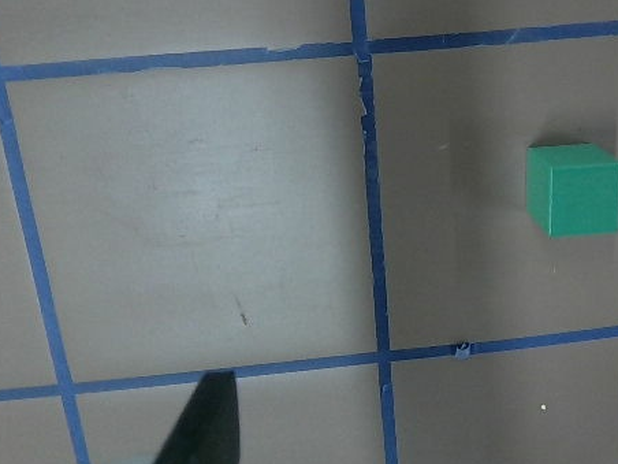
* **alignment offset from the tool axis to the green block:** 11.2 cm right and 1.3 cm up
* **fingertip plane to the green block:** 25.3 cm
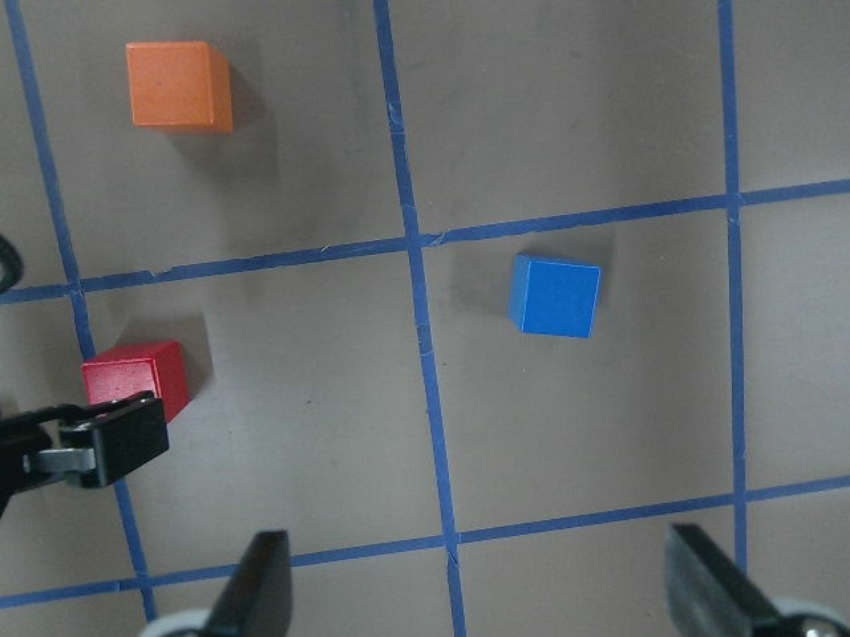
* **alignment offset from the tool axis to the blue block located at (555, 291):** 7.2 cm right and 4.8 cm up
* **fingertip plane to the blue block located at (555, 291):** 25.8 cm
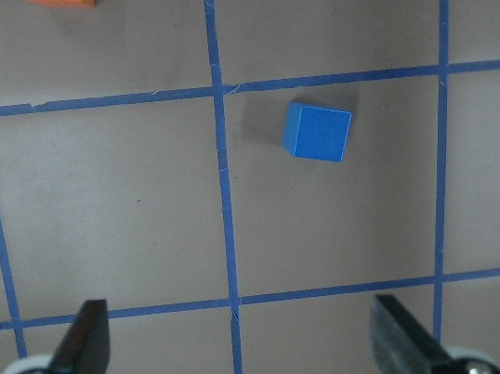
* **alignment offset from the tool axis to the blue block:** 9.4 cm right and 5.0 cm up
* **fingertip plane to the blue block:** 25.5 cm
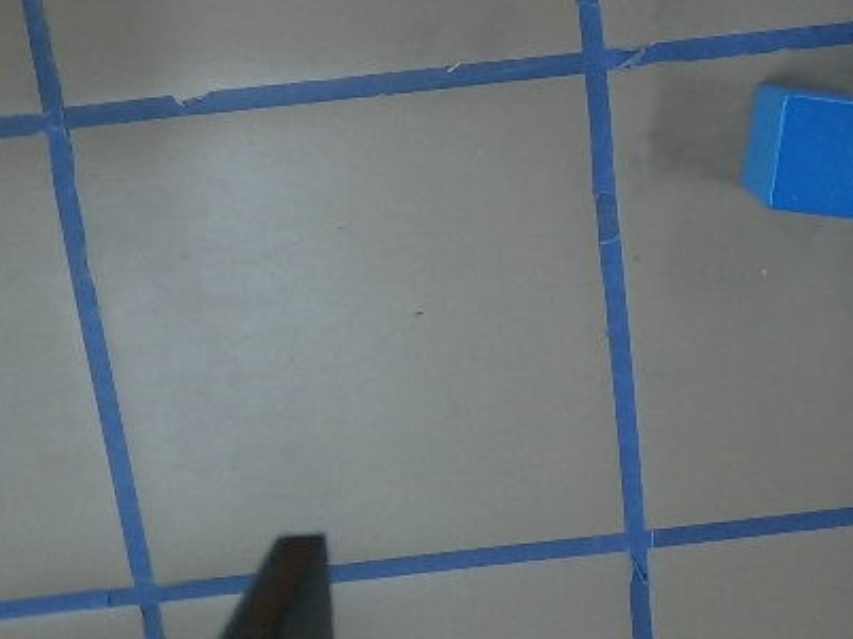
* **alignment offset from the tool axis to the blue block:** 10.0 cm right and 4.8 cm up
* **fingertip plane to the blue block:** 25.7 cm
